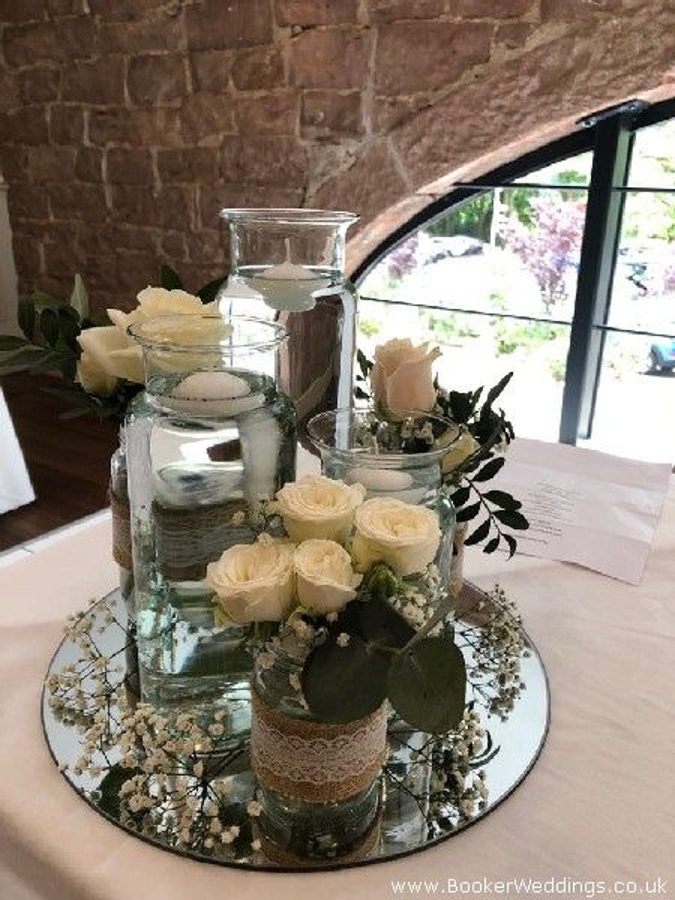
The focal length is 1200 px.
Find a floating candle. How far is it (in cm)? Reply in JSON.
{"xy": [287, 272], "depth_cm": 84.6}
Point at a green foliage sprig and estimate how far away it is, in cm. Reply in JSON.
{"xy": [483, 467], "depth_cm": 84.0}
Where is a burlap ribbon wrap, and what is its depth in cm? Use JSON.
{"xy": [315, 753], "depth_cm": 64.2}
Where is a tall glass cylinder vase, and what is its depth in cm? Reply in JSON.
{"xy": [201, 498], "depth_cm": 71.7}
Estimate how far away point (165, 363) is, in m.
0.719
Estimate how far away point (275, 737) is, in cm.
64.7
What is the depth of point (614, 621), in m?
0.878
